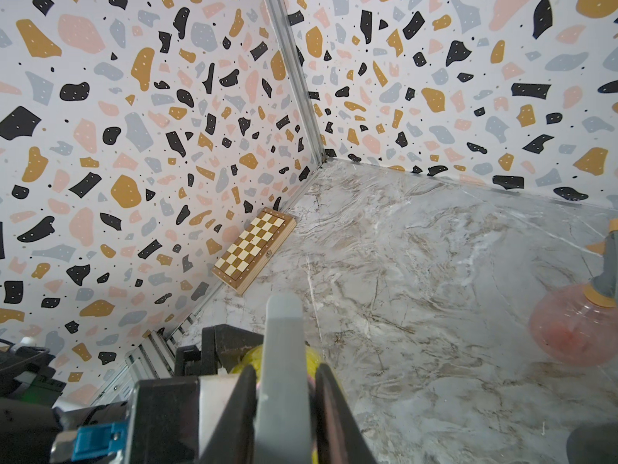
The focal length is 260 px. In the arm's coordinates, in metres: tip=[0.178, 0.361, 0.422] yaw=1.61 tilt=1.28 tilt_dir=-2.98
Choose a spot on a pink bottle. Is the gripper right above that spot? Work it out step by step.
Pink bottle: at (581, 319)
Spot straight below the gripper: (287, 378)
Gap right in the image ≈ 0.266 m
Gap up in the image ≈ 0.128 m
Image right, in the arm's axes = (cos(yaw), sin(yaw)) = (cos(1.61), sin(1.61)) = (-0.039, 0.999)
Image up, in the arm's axes = (-sin(yaw), cos(yaw)) = (-0.999, -0.039)
Move = gap right · image right + gap up · image up = 0.266 · (-0.039, 0.999) + 0.128 · (-0.999, -0.039) = (-0.138, 0.261) m
Target = tip + move = (0.178, 0.361) + (-0.138, 0.261) = (0.040, 0.622) m
Length of the move = √((-0.138)² + 0.261²) = 0.295 m
Lined up (within 0.02 m)? 0.295 ≥ 0.02, so no
